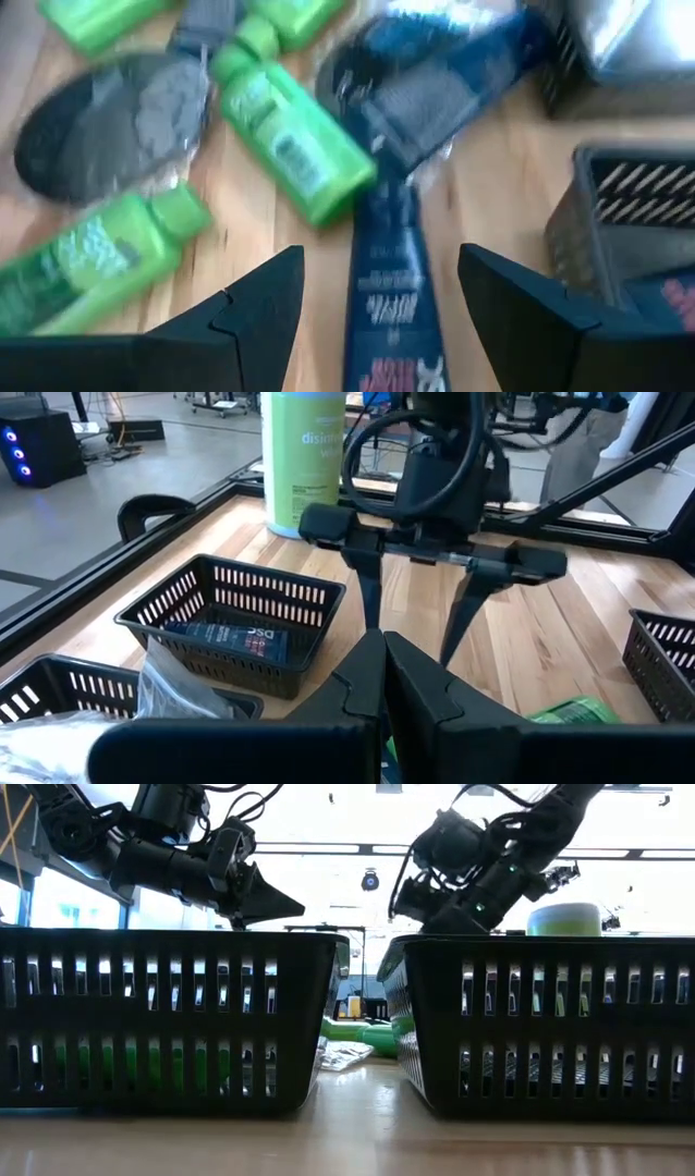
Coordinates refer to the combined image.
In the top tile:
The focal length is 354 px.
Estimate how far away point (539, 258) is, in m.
0.157
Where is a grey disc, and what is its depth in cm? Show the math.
Position in the image: (109, 124)
Edges: (16, 163), (210, 92)
Size in the image = sqrt((210 - 16)^2 + (163 - 92)^2) = 207 px
True size ≈ 10.0 cm
Depth = focal length * true size / size in the image = 354 * 10.0 / 207 = 17.1 cm
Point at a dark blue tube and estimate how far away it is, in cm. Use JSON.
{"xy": [386, 305], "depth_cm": 13.3}
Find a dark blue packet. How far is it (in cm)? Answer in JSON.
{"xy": [435, 75], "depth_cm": 16.3}
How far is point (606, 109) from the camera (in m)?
0.169
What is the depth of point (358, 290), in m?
0.136
